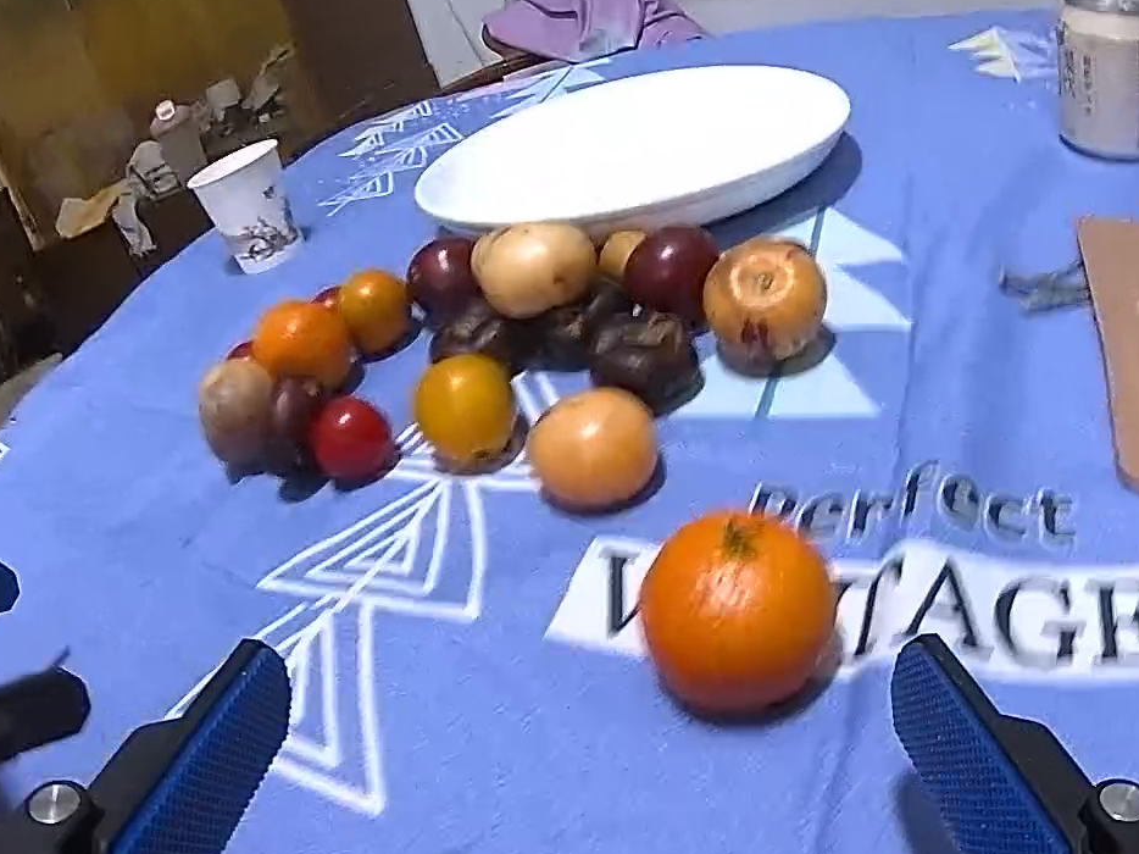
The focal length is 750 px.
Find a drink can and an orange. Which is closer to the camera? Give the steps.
Drink can: pixel (1107, 38), depth ≈ 28.4 cm
Orange: pixel (734, 605), depth ≈ 15.0 cm
Comparison: 15.0 < 28.4
Closer: orange
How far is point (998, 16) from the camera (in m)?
0.561
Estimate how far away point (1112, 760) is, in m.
0.124
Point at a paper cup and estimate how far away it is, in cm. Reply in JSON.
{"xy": [239, 187], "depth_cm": 46.1}
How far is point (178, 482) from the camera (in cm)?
31.0
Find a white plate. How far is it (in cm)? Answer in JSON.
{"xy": [660, 149], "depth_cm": 45.3}
